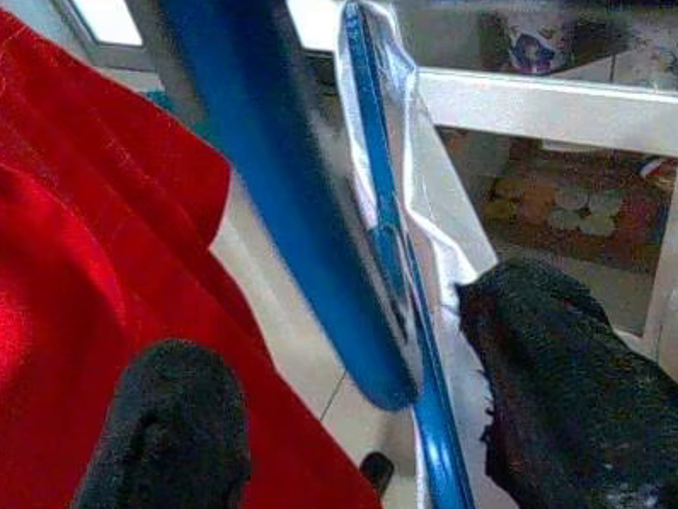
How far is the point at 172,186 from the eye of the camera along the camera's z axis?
32.1 centimetres

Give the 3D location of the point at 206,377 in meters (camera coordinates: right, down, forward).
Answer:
(-0.017, 0.016, 0.090)

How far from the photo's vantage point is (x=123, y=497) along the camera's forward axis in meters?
0.066

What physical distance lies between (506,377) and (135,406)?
0.044 meters

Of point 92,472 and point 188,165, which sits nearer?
point 92,472

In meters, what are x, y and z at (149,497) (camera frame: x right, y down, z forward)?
(-0.019, 0.024, 0.067)

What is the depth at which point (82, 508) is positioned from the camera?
6.8cm

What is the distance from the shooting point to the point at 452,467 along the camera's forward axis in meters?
0.109

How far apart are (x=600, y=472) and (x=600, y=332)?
21 millimetres

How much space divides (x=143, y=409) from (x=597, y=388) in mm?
49

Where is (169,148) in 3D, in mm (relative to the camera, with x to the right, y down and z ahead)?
(-81, -50, 327)

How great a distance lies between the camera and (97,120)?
0.901 ft

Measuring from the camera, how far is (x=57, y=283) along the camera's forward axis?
0.235m

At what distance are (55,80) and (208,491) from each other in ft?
0.760

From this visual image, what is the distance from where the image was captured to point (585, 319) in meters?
0.083

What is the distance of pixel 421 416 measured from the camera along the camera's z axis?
11.3 centimetres

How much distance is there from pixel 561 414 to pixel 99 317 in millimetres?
205

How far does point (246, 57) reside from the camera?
6.1 cm

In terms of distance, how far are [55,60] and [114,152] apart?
0.041 meters
